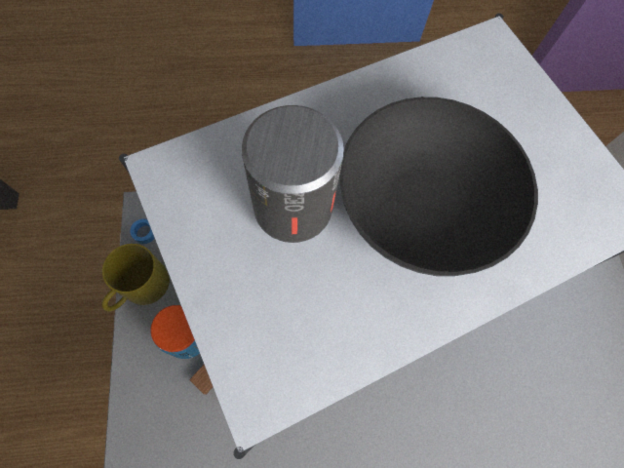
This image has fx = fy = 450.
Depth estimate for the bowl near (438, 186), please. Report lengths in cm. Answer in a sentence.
The bowl near (438, 186) sits about 43.5 cm away.

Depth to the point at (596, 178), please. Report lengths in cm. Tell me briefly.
Depth: 44.9 cm.

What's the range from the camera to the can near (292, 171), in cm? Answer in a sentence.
It's roughly 31.5 cm from the lens.

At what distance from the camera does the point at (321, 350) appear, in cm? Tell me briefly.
Roughly 38.0 cm from the viewpoint.

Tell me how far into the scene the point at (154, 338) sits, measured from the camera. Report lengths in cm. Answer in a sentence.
I'd say 75.0 cm.

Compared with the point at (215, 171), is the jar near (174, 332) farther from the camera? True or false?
true

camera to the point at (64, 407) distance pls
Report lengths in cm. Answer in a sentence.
That's 153.7 cm.

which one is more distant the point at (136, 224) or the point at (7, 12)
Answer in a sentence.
The point at (7, 12) lies farther out.

